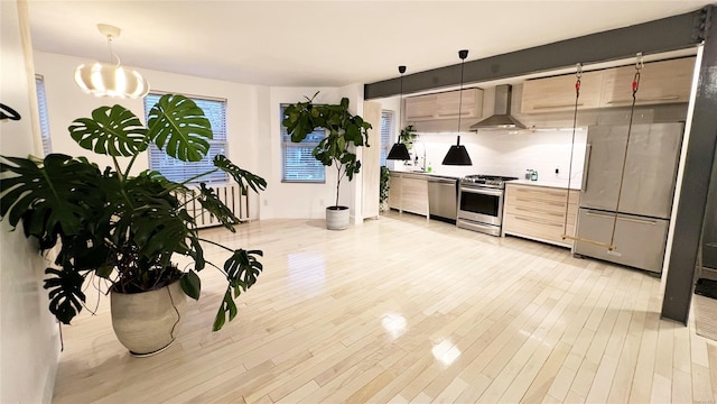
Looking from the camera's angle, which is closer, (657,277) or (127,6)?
(127,6)

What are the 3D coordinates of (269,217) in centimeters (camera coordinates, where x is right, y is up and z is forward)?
(-165, -28, 581)

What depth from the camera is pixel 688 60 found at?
3.31 metres

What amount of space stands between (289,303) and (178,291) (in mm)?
968

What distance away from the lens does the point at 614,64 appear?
370 cm

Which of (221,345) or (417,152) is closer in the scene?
(221,345)

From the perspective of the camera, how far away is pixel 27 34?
1834 millimetres

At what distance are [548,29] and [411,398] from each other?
3.05 metres

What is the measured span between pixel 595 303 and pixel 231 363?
311 cm

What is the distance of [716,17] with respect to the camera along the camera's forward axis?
2225 mm

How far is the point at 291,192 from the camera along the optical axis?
5.82 metres

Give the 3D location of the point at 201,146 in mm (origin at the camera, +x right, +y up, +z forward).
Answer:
(-1006, 355, 2002)

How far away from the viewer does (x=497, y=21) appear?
2535mm

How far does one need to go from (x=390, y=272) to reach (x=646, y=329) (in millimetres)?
2181

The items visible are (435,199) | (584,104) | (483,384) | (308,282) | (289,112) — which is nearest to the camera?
(483,384)

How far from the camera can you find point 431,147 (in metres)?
6.51

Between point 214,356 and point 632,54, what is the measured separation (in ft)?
13.0

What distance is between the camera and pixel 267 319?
98.9 inches

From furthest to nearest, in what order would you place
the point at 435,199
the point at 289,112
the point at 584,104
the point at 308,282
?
the point at 435,199 → the point at 289,112 → the point at 584,104 → the point at 308,282

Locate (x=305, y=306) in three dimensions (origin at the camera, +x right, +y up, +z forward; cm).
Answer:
(-46, -91, 271)

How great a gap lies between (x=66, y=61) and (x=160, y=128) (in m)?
3.30

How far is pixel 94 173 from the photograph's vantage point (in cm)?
160

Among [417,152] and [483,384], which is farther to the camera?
[417,152]
